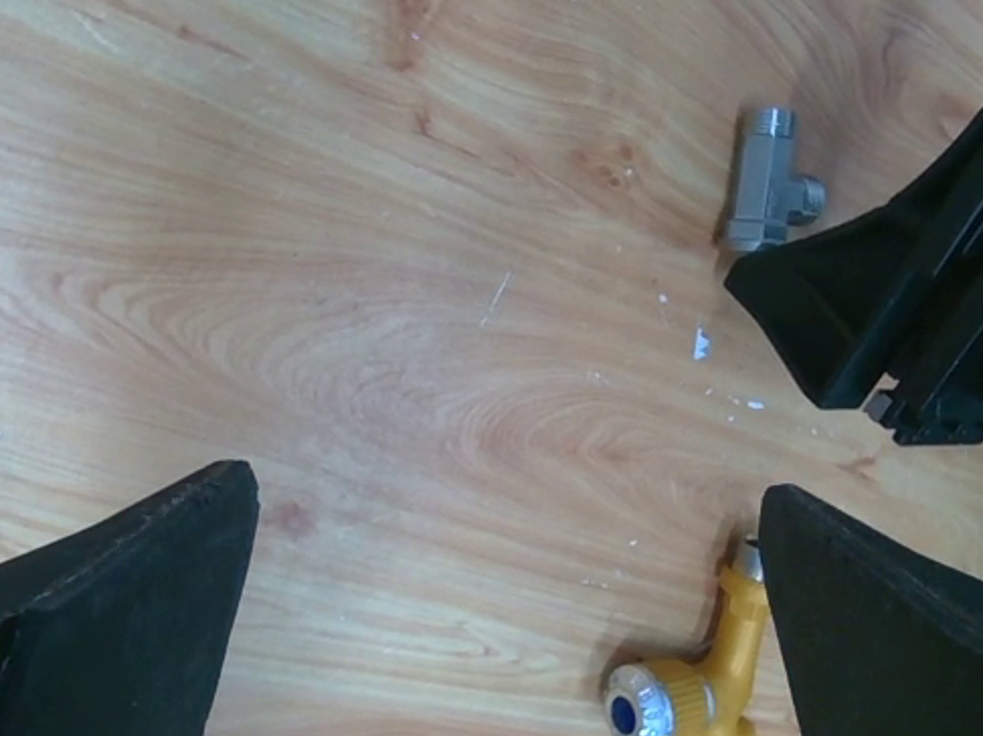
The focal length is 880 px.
In image coordinates where y increases downward, which object has the smaller y value: the brass-orange bent spout at [674, 702] or the silver-grey fitting at [775, 197]?
=> The silver-grey fitting
Which side edge of the image, left or right, would the silver-grey fitting at [775, 197] reach if pushed sideways along the longest route out?
=> Left
